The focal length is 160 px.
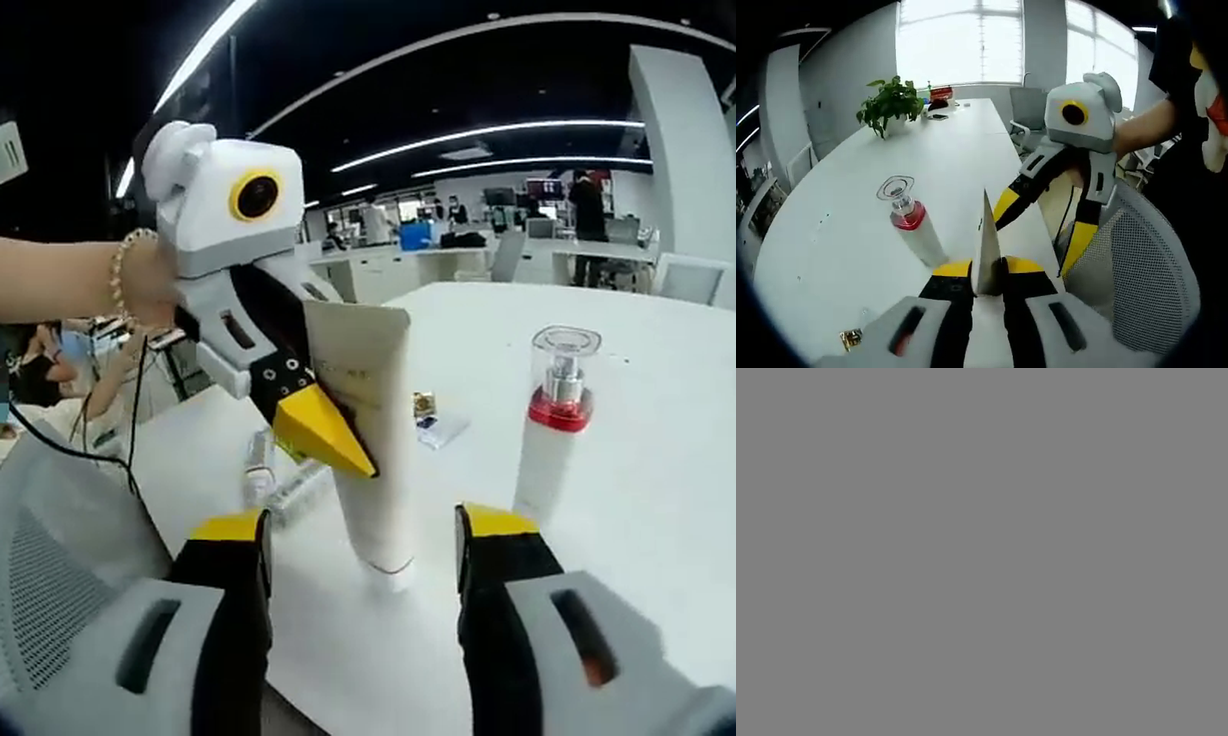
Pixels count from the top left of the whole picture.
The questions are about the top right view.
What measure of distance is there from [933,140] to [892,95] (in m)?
0.356

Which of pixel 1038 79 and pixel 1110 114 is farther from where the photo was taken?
pixel 1038 79

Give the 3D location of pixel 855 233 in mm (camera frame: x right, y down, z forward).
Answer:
(-309, 117, 280)

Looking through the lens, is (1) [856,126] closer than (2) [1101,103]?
No

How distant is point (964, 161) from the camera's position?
517 millimetres

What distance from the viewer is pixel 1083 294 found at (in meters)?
0.183

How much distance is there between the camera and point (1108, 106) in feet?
0.369

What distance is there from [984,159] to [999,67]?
206.5 cm

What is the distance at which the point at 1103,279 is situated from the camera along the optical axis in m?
0.169

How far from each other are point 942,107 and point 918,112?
552mm

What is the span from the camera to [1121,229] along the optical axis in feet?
0.572

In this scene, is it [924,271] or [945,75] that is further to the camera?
[945,75]

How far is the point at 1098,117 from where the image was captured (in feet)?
0.370

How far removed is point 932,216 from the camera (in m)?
0.335

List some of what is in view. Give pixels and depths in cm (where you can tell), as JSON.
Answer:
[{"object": "tube", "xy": [985, 238]}, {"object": "potted plant", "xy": [890, 103], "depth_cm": 62.5}, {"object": "mesh chair", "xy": [1136, 268]}, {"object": "white table", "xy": [958, 154], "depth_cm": 56.2}]

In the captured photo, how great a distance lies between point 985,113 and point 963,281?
1112 mm

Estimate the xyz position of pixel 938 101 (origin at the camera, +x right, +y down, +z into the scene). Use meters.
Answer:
(-0.418, -0.721, 1.240)

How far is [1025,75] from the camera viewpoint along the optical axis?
181.0cm
